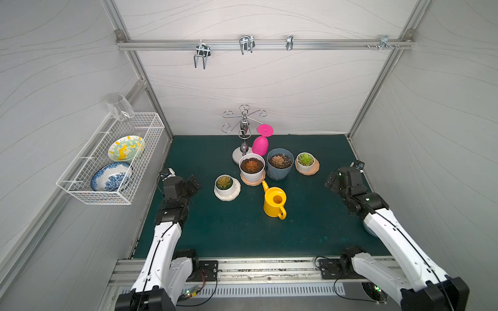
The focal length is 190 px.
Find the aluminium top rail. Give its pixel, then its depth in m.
(140, 46), 0.803 m
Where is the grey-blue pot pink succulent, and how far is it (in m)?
(279, 161), 0.980 m
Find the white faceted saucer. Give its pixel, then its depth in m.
(237, 190), 0.981 m
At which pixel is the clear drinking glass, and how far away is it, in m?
(119, 108), 0.716 m
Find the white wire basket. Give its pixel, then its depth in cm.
(108, 170), 63.3 cm
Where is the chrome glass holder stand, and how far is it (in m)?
(244, 133), 0.952 m
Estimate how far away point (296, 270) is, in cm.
76.4
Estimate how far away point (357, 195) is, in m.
0.60
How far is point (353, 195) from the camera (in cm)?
59.2
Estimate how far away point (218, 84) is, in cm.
99.7
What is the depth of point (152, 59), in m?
0.89
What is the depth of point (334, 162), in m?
1.10
